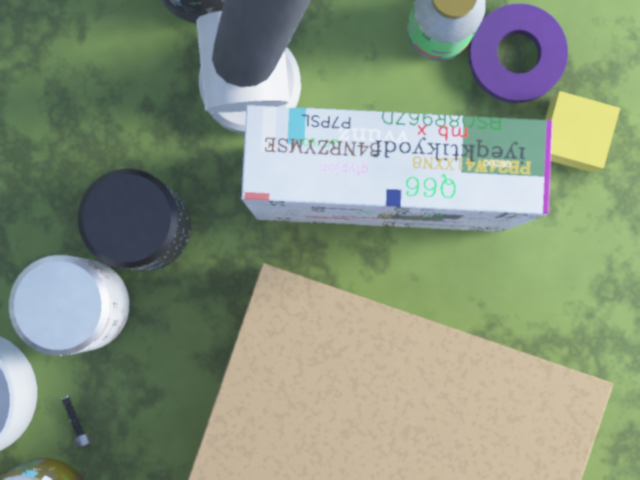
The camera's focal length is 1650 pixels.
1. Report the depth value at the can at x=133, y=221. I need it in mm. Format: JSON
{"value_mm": 1086}
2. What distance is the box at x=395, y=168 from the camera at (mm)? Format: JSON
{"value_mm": 957}
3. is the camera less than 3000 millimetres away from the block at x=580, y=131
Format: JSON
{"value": true}
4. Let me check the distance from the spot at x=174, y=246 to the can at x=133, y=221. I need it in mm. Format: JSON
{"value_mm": 47}
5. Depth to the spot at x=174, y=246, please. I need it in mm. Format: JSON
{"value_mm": 1123}
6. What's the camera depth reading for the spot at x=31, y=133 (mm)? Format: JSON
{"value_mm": 1210}
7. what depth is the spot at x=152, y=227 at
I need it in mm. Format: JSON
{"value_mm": 1086}
